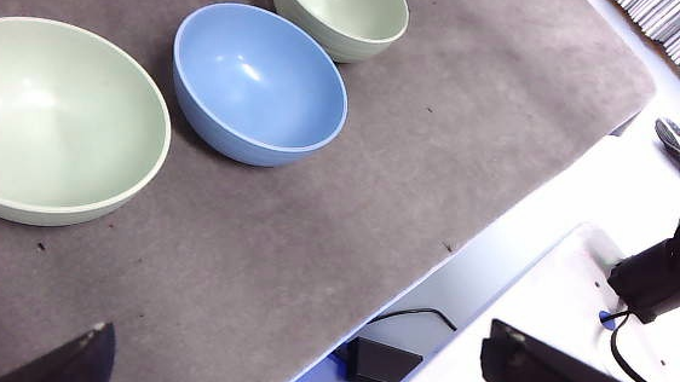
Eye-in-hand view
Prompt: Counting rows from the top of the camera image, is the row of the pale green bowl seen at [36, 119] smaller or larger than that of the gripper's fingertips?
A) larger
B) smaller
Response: B

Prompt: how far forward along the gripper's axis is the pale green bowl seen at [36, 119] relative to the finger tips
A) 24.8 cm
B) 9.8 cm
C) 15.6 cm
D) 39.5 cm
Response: A

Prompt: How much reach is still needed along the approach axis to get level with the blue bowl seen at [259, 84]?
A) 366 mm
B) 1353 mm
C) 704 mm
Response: A

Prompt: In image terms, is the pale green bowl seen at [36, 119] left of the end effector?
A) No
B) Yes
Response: B

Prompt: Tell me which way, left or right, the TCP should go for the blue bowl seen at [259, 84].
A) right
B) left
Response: B

